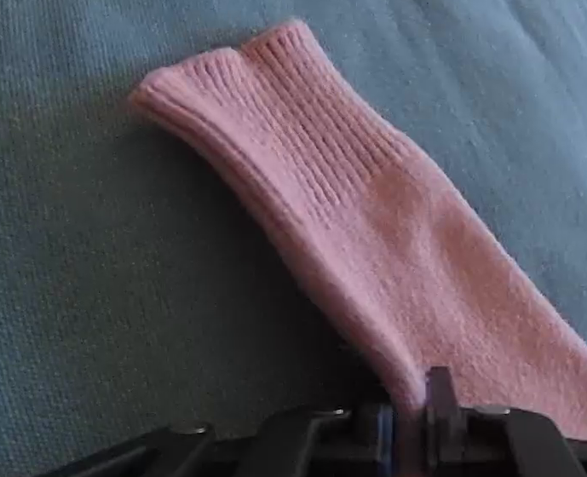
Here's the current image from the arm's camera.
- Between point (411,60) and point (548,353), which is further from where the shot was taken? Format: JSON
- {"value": "point (411,60)"}
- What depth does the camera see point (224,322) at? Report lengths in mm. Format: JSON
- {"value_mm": 147}
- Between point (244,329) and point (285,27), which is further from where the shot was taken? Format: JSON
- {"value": "point (285,27)"}
